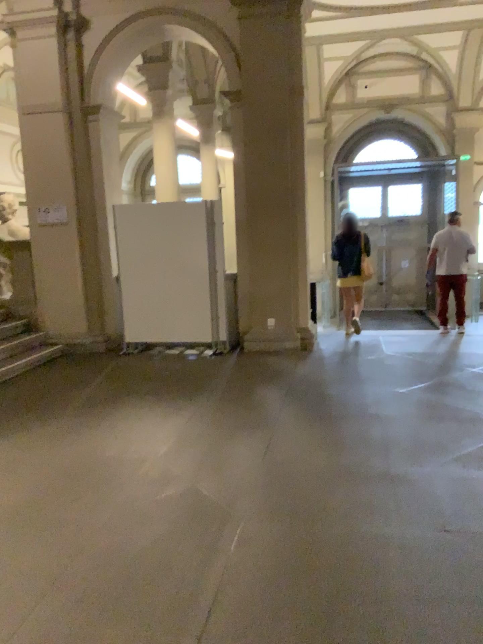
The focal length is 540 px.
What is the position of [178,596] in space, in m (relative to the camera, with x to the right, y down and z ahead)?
(-0.27, 1.16, 2.26)

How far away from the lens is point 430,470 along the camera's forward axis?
3.30 meters

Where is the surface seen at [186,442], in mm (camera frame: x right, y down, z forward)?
(-412, 897, 3928)

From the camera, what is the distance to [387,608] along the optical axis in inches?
83.9

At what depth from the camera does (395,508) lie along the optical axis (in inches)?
113

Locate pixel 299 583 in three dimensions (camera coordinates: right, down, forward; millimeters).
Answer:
(244, 1130, 2303)

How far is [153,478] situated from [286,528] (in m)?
1.01

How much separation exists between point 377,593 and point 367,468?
3.93 feet

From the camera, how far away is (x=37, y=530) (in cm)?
280

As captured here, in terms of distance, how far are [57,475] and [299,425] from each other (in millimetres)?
1801

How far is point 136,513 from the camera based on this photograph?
2.95 m

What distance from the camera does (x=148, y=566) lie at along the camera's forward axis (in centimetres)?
247

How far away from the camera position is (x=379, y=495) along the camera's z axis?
3023mm

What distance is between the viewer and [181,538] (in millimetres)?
2688

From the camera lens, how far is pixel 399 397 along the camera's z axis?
472cm

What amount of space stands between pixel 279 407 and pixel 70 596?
8.60 feet
